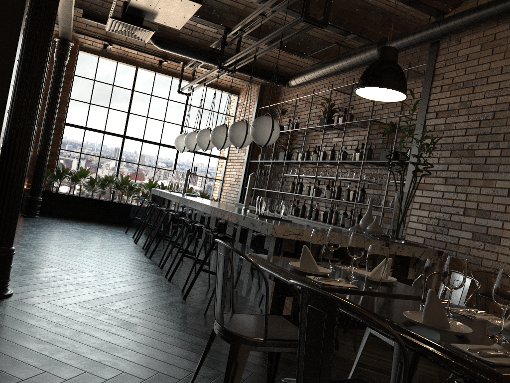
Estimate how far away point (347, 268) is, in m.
2.74
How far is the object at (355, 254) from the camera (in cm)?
236.4
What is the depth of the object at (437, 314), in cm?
157.4
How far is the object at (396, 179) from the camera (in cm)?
560.6
